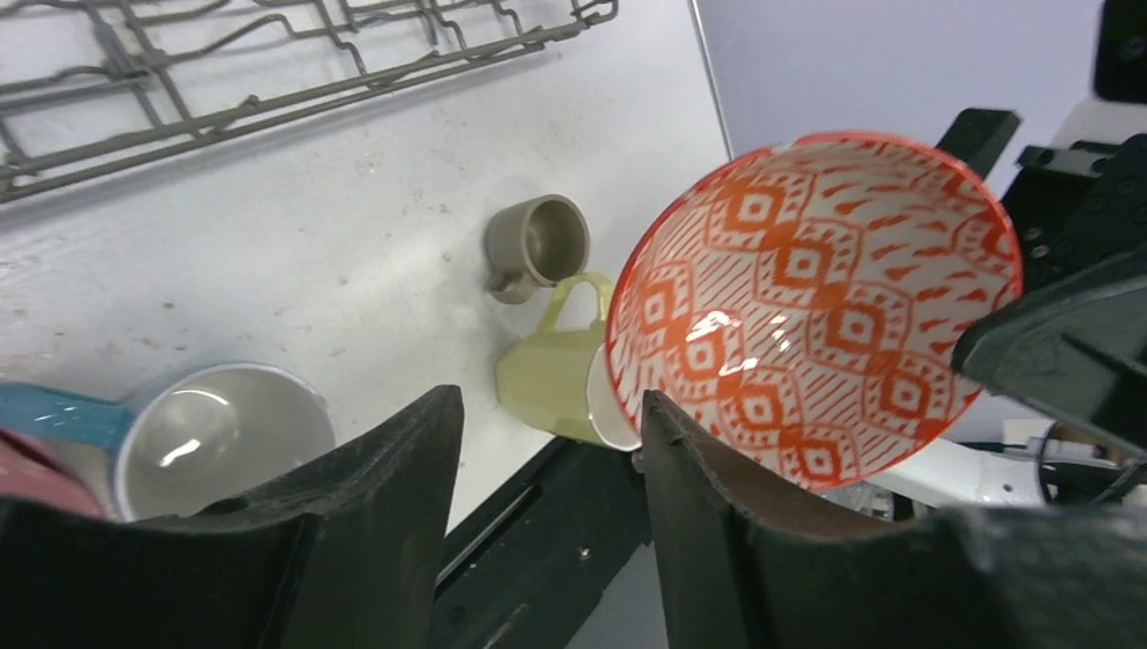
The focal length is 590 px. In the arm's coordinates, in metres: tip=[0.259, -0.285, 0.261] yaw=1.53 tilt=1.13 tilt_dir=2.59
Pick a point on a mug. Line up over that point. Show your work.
Mug: pixel (551, 372)
Where the gripper would land: (239, 368)
Gap right in the image ≈ 0.165 m
Gap up in the image ≈ -0.003 m
Image right, in the arm's axes = (cos(yaw), sin(yaw)) = (cos(1.53), sin(1.53)) = (0.041, 0.999)
Image up, in the arm's axes = (-sin(yaw), cos(yaw)) = (-0.999, 0.041)
Move = gap right × image right + gap up × image up = 0.165 × (0.041, 0.999) + (-0.003) × (-0.999, 0.041) = (0.010, 0.165) m
Goal = tip + move = (0.259, -0.285) + (0.010, 0.165) = (0.269, -0.120) m
Distance to move = √(0.010² + 0.165²) = 0.165 m
Lined up before the move (within 0.02 m)? 0.165 ≥ 0.02, so no
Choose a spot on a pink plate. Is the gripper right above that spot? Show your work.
Pink plate: pixel (814, 273)
Where the gripper would land: (239, 368)
Gap right in the image ≈ 0.102 m
Gap up in the image ≈ 0.039 m
Image right, in the arm's axes = (cos(yaw), sin(yaw)) = (cos(1.53), sin(1.53)) = (0.041, 0.999)
Image up, in the arm's axes = (-sin(yaw), cos(yaw)) = (-0.999, 0.041)
Move = gap right × image right + gap up × image up = 0.102 × (0.041, 0.999) + 0.039 × (-0.999, 0.041) = (-0.035, 0.103) m
Goal = tip + move = (0.259, -0.285) + (-0.035, 0.103) = (0.224, -0.182) m
Distance to move = √((-0.035)² + 0.103²) = 0.109 m
Lined up (within 0.02 m)? 0.109 ≥ 0.02, so no
